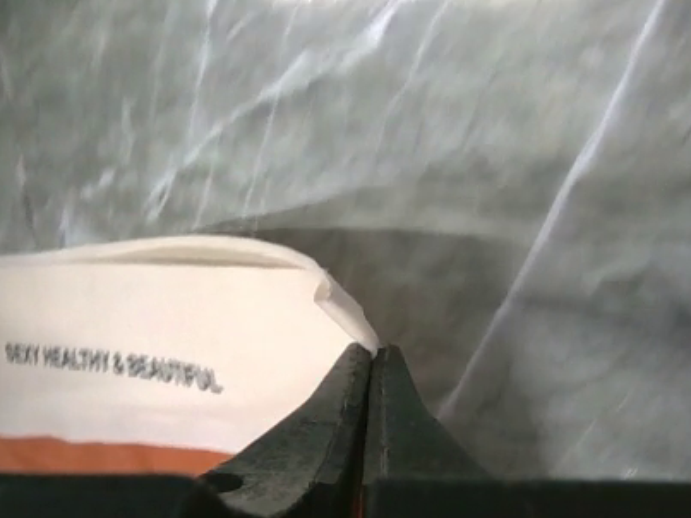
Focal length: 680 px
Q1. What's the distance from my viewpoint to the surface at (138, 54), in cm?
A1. It's roughly 20.3 centimetres from the lens.

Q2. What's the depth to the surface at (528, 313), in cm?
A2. 16.8 centimetres.

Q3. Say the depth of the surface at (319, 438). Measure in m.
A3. The depth is 0.092 metres.

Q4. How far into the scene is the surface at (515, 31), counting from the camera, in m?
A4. Approximately 0.149 metres.

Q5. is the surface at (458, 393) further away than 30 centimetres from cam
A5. no

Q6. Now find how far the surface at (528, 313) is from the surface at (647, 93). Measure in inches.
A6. I'd say 2.3 inches.

